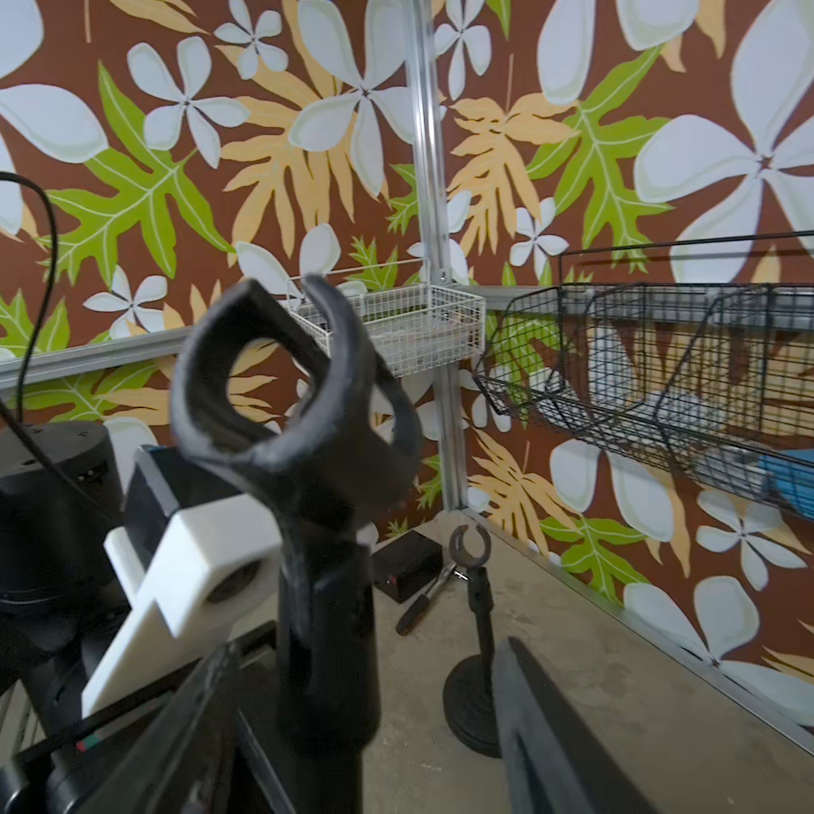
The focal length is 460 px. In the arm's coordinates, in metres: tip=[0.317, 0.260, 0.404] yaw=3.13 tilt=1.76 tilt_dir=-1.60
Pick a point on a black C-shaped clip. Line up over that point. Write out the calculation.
Black C-shaped clip: at (321, 451)
Where the gripper would land: (366, 667)
Gap right in the image: about -0.001 m
Gap up in the image: about -0.014 m (measured in the arm's xy plane; from this camera angle, the point appears above the landing spot)
Image right, in the arm's axes = (cos(yaw), sin(yaw)) = (cos(3.13), sin(3.13)) = (-1.000, 0.012)
Image up, in the arm's axes = (-sin(yaw), cos(yaw)) = (-0.012, -1.000)
Move = gap right * image right + gap up * image up = -0.001 * (-1.000, 0.012) + (-0.014) * (-0.012, -1.000) = (0.001, 0.014) m
Target = tip + move = (0.317, 0.260) + (0.001, 0.014) = (0.318, 0.274) m
Distance to move = sqrt(0.001^2 + 0.014^2) = 0.014 m
Lined up to begin with (within 0.02 m)? 0.014 < 0.02, so yes
